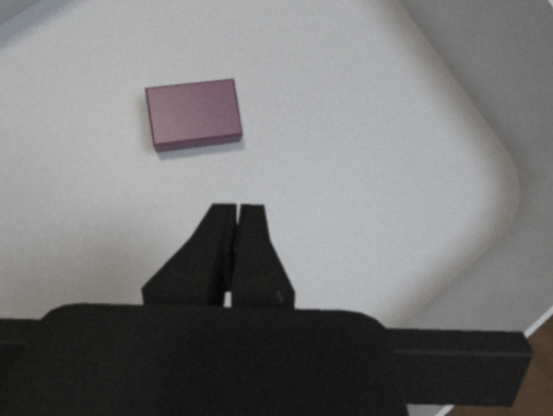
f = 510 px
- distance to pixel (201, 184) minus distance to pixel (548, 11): 5.3 cm
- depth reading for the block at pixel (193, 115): 23.9 cm
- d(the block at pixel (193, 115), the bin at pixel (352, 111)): 8.7 cm
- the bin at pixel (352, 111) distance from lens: 27.3 cm
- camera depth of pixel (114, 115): 25.3 cm
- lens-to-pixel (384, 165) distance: 27.5 cm
